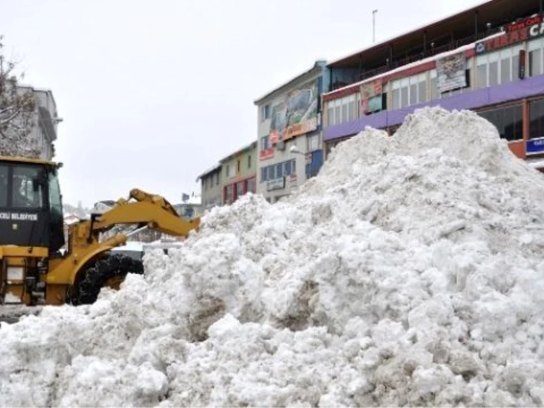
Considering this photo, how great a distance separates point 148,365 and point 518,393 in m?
2.43

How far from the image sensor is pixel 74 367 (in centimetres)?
489

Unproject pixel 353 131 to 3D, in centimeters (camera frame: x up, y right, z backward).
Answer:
(403, 451, -3702)

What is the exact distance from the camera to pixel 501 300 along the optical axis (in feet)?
14.7

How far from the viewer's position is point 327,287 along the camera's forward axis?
196 inches

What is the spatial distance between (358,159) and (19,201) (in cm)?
501

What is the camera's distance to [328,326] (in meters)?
4.80

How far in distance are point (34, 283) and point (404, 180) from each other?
586 centimetres

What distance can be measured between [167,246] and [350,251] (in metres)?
5.81

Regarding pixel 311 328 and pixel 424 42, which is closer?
pixel 311 328

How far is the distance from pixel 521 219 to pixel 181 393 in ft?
11.0

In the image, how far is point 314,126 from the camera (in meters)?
41.0

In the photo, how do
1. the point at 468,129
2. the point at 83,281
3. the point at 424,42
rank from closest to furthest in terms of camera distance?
the point at 468,129, the point at 83,281, the point at 424,42

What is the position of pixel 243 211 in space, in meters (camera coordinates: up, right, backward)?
(-0.08, -0.31, -7.09)

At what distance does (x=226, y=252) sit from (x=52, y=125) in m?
60.7

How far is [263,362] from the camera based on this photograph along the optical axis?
4.41m

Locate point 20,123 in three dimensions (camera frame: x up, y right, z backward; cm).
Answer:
(307, -954, -2464)

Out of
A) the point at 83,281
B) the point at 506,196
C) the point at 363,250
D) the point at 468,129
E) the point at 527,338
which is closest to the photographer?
the point at 527,338

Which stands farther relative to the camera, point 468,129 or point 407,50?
point 407,50

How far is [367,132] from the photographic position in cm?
946

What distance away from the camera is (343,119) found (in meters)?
38.2

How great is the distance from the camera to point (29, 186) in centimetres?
978

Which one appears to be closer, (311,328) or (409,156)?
(311,328)
